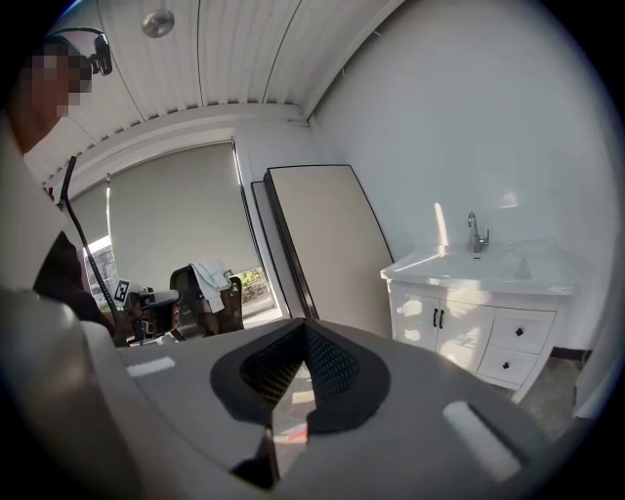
How far is the spot at pixel <423, 197> from where the picture was taken? Round it.
Answer:
about 95 centimetres
Estimate how far from the lens the spot at pixel <421, 233> is. Round it.
Answer:
about 105 centimetres
From where this photo was taken, how far away is the spot at pixel <352, 126>? Round it.
Answer:
about 129 centimetres
How far from the camera would you say the spot at pixel <225, 230> is? Round it.
Answer:
about 152 centimetres
From where this photo was taken, how far away is the spot at pixel <237, 254>? Round it.
Answer:
about 157 centimetres
What's the depth of the spot at pixel <258, 319> in this frame? Round it.
Answer:
about 155 centimetres
Let me know the depth of the spot at pixel <435, 217>. Round it.
Answer:
about 91 centimetres
distance the spot at pixel <435, 217> and the spot at pixel <421, 233>
Round it.
Answer:
about 18 centimetres
